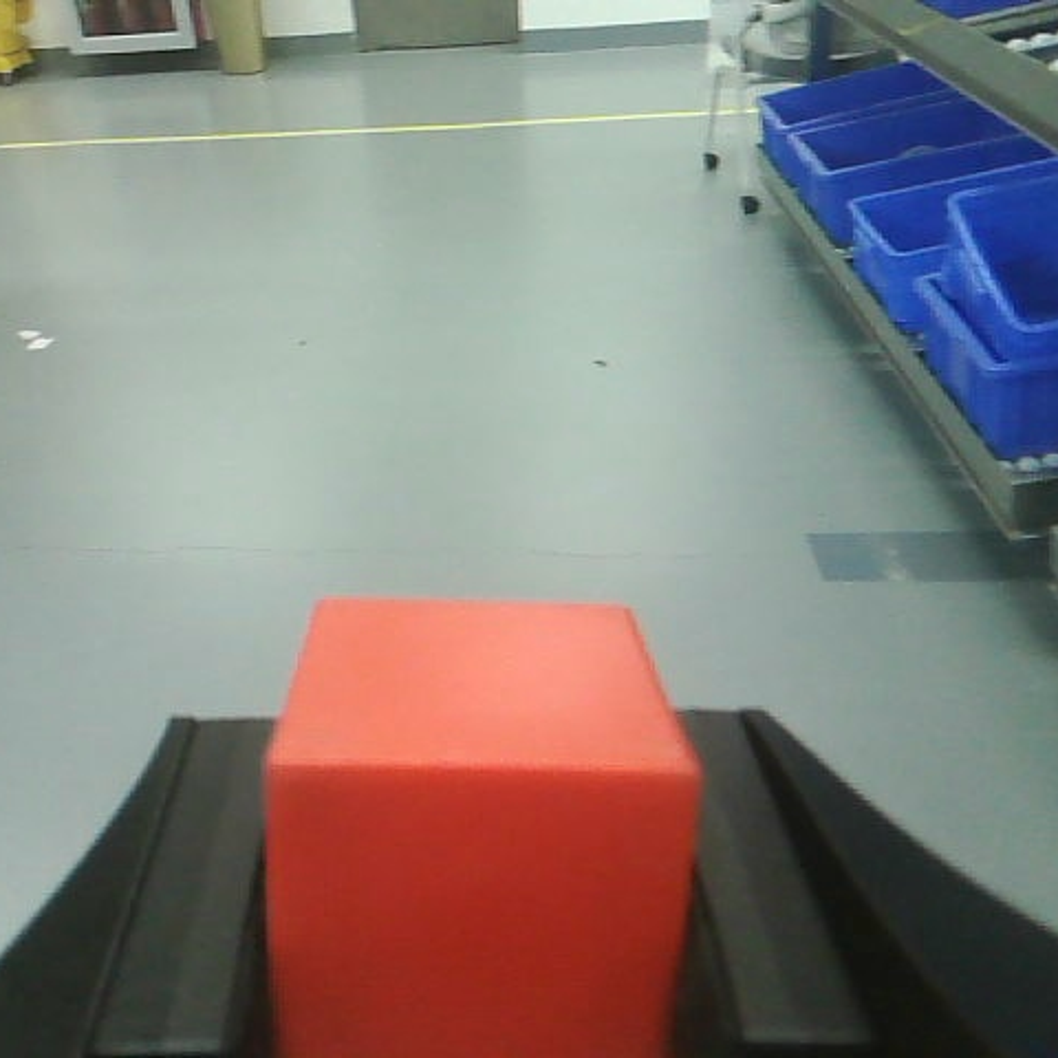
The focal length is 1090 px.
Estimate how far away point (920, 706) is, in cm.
146.7
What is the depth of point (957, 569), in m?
1.705
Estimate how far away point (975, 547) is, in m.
1.746
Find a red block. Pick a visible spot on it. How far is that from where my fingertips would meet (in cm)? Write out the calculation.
Where the fingertips would meet: at (469, 765), depth ≈ 12.0 cm
Red block: at (481, 776), depth ≈ 8.0 cm
Forward = object depth − fingertip depth = 8.0 − 12.0 = -4.0 cm
Right of the fingertips ≈ 0.1 cm
Down from the fingertips ≈ -0.9 cm
Distance = √(forward² + right² + down²) = √((-4.0)² + 0.1² + (-0.9)²) = 4.1 cm
